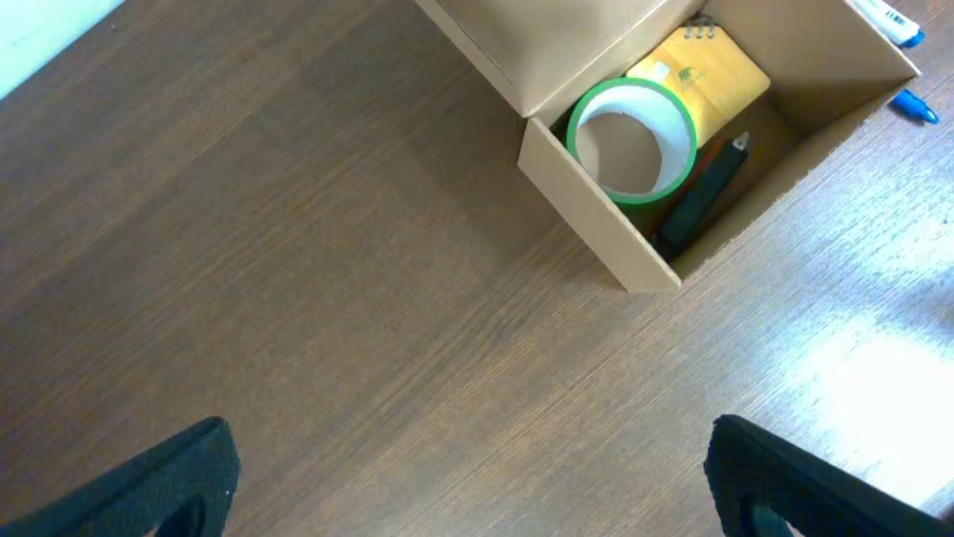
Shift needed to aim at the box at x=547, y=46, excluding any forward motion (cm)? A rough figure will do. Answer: right 4 cm / up 6 cm
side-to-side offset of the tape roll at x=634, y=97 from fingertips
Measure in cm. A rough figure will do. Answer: right 11 cm
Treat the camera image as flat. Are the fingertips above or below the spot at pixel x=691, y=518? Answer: above
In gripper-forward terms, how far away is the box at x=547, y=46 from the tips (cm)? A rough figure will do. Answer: approximately 24 cm
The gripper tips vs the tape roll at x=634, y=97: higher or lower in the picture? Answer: lower
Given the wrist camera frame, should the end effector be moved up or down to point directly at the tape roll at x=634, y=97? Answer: up
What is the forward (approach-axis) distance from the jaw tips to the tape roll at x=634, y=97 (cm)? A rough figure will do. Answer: approximately 30 cm
